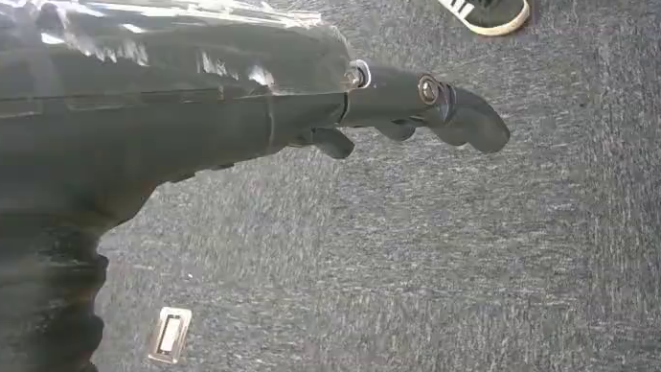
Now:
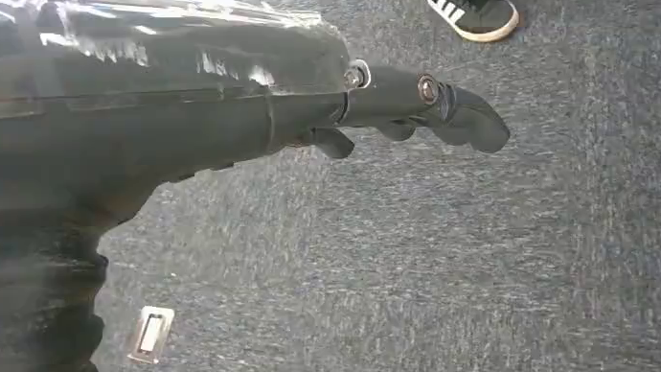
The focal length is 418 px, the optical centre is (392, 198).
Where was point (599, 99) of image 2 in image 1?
[614, 89]
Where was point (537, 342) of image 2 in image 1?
[556, 337]
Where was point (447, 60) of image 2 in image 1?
[458, 55]
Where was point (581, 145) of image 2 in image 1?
[596, 136]
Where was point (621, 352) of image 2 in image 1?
[643, 345]
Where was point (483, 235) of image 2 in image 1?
[498, 229]
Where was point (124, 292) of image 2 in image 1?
[143, 294]
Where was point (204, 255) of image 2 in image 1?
[220, 256]
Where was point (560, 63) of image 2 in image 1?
[573, 54]
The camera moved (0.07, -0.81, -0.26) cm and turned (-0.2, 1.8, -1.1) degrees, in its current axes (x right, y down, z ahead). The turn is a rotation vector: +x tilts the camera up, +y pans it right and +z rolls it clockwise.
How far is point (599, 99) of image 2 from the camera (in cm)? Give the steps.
Match in image 1: (614, 89)
Lens distortion: small
Corrected for the turn = (614, 89) rotated by (0.2, -1.8, 1.1) degrees = (600, 93)
Parallax in y = 93 − 99 = -6 px, too small to triangulate
Depth ≈ 66.4 cm
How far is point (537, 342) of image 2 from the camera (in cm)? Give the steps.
Match in image 1: (556, 337)
Lens distortion: small
Corrected for the turn = (556, 337) rotated by (0.2, -1.8, 1.1) degrees = (538, 337)
Parallax in y = 337 − 342 = -5 px, too small to triangulate
Depth ≈ 56.5 cm
